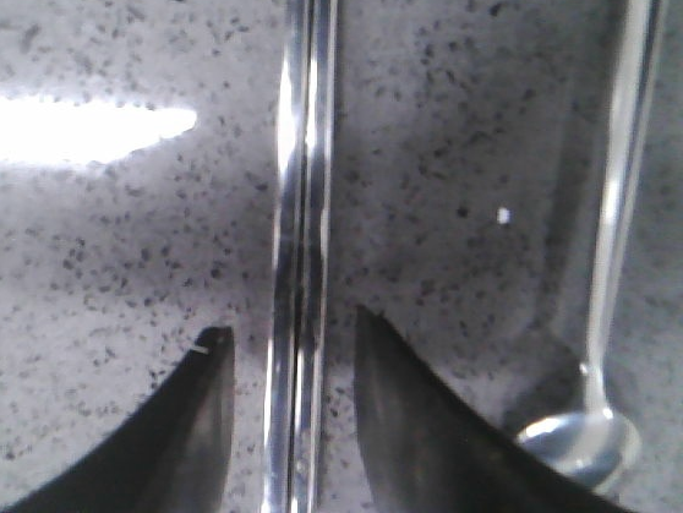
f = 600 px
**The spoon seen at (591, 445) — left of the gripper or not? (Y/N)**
N

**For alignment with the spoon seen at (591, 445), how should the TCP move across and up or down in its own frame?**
You'd move 7.3 centimeters to the right and 3.9 centimeters down.

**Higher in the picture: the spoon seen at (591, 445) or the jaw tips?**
In the picture, the jaw tips appear higher than the spoon seen at (591, 445).

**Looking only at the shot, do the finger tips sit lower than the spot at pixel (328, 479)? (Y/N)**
N.

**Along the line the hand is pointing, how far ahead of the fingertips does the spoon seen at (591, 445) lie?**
Estimated 2.5 centimeters.

